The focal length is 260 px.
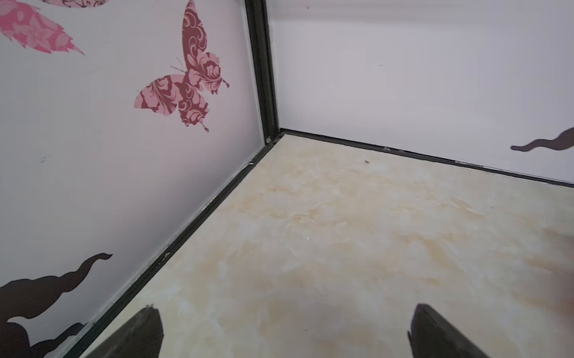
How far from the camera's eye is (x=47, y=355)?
0.978ft

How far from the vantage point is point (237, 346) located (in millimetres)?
263

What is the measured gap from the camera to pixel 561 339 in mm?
251

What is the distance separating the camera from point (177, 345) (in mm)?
267

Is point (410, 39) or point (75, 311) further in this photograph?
point (410, 39)

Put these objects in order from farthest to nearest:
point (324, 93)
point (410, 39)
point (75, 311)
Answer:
point (324, 93), point (410, 39), point (75, 311)

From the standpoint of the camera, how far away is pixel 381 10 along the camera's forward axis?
42.1 centimetres

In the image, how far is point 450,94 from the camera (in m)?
0.443

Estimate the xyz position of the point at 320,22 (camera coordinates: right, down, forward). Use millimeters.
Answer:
(59, -262, 467)

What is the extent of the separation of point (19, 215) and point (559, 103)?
69.2 cm

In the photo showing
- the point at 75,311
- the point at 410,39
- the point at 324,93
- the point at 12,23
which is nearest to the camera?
the point at 12,23

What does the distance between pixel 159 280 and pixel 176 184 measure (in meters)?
0.142

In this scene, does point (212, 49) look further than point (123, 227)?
Yes

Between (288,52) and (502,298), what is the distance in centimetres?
48.1

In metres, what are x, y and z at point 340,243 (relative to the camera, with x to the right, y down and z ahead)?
(0.069, 0.079, 0.348)

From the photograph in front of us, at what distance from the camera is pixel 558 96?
38.7 cm

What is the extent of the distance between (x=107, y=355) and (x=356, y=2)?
50.4 centimetres

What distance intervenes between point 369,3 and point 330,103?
0.572ft

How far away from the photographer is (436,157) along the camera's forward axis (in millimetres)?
497

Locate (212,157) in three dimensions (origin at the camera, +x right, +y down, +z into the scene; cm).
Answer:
(-13.5, -3.7, 47.3)

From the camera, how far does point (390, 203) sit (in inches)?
15.57

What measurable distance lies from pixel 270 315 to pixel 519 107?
46.7 cm

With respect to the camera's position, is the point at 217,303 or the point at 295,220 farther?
the point at 295,220
